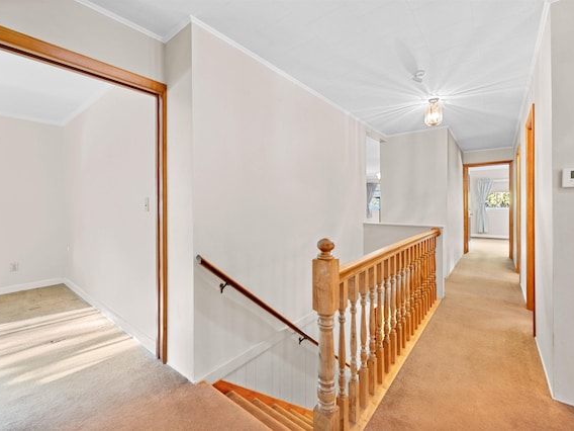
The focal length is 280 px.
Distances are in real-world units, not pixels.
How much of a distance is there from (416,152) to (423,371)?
3.73 meters

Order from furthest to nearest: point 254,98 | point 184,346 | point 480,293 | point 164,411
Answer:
point 480,293 > point 254,98 > point 184,346 > point 164,411

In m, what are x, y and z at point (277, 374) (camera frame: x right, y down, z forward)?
(-0.08, 1.45, 2.57)

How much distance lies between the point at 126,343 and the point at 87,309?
1222mm

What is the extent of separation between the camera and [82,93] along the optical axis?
128 inches

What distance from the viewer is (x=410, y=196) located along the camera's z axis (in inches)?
189

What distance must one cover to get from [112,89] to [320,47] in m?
2.20

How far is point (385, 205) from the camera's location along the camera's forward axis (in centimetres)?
508

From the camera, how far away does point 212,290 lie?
80.1 inches

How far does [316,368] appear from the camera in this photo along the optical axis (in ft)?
10.2

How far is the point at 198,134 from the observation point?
6.36 feet

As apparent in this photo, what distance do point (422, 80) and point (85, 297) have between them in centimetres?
459

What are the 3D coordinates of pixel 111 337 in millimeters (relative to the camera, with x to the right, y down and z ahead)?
(-1604, 1115, 2619)

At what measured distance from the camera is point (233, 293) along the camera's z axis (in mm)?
2200

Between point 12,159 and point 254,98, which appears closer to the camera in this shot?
point 254,98

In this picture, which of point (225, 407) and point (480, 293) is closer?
point (225, 407)

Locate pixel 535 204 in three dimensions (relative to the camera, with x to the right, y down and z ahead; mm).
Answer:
(2109, -91, 2359)

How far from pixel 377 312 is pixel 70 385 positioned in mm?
2092

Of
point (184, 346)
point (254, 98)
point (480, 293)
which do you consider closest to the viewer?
point (184, 346)

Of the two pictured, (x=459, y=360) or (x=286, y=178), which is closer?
(x=459, y=360)

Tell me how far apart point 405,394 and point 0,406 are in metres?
2.42

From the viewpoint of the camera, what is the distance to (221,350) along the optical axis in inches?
82.8

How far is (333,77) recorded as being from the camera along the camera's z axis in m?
2.78
